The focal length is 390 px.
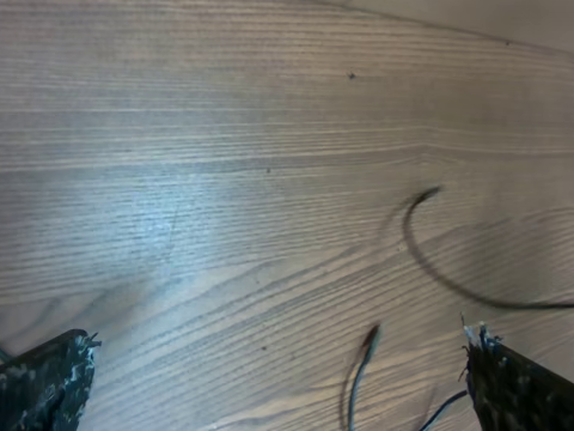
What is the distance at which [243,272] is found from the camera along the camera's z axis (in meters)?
0.335

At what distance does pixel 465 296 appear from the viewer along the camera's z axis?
471 millimetres

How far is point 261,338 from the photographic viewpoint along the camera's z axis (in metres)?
0.337

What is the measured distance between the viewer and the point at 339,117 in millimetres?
402

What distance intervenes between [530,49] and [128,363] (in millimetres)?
689

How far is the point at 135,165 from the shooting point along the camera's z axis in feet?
0.986

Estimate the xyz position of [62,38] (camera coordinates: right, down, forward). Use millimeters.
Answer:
(-166, -130, 284)

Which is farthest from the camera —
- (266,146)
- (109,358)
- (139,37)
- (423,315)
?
(423,315)

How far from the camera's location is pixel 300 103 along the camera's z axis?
0.380 m

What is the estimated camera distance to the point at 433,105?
47.4cm

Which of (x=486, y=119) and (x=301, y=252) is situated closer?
(x=301, y=252)

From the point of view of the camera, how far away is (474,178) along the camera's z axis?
500 millimetres

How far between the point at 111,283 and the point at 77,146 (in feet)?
0.338

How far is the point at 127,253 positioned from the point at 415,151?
12.99 inches

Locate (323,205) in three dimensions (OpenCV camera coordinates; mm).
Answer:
(36, -10, 382)

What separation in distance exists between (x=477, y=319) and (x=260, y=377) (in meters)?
0.297
